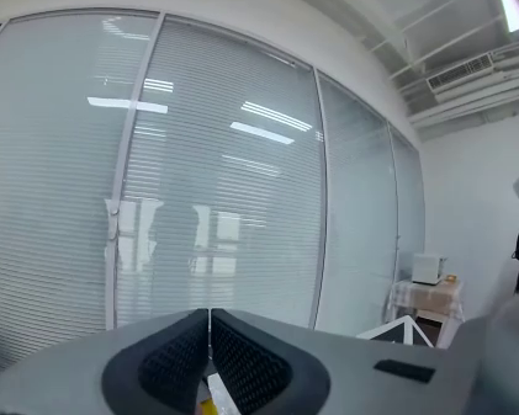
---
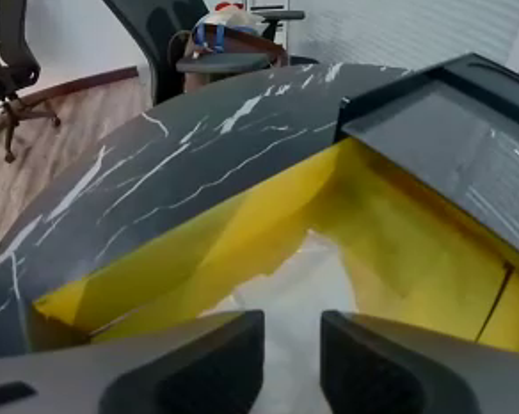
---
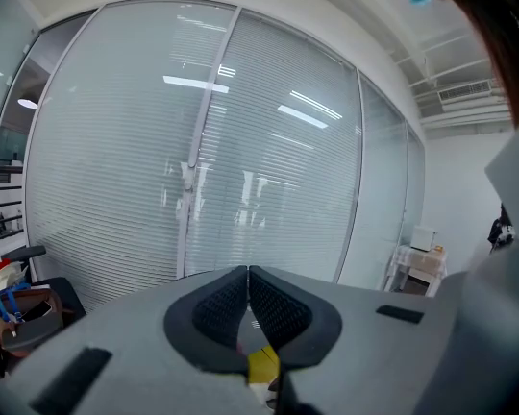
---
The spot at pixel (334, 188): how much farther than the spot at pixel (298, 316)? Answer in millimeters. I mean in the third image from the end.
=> 181 millimeters
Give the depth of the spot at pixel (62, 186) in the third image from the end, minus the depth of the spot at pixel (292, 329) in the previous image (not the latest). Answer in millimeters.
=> 303 millimeters
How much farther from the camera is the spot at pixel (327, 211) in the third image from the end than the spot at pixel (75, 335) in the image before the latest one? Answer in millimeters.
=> 965 millimeters
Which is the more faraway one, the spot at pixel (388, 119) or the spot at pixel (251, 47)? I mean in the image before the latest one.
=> the spot at pixel (251, 47)
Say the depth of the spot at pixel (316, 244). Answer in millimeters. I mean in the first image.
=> 1047 millimeters
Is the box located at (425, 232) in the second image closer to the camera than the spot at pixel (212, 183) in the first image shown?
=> yep
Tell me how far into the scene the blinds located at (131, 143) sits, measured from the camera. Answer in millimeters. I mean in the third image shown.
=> 442 millimeters
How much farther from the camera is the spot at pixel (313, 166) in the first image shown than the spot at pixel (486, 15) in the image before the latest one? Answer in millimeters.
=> 740 millimeters
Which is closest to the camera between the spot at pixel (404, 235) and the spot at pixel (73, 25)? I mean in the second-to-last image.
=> the spot at pixel (404, 235)
